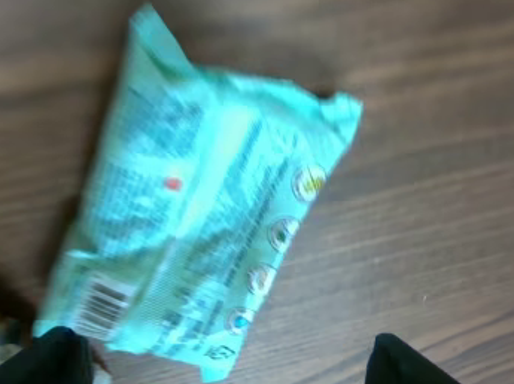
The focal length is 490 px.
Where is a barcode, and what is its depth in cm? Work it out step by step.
Location: (106, 302)
Edge pixels: (82, 301), (121, 316)
Apparent size = √((121 − 82)² + (316 − 301)²) = 42 px
Physical size ≈ 1.5 cm
Depth = focal length × physical size ÷ apparent size = 490 × 1.5 ÷ 42 = 17.5 cm
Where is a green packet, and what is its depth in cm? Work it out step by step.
Location: (225, 143)
Edge pixels: (93, 170), (294, 233)
Apparent size = √((294 − 93)² + (233 − 170)²) = 211 px
Physical size ≈ 6.9 cm
Depth = focal length × physical size ÷ apparent size = 490 × 6.9 ÷ 211 = 16.0 cm
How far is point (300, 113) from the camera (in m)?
0.155
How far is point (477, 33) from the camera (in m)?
0.175
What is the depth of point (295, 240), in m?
0.199
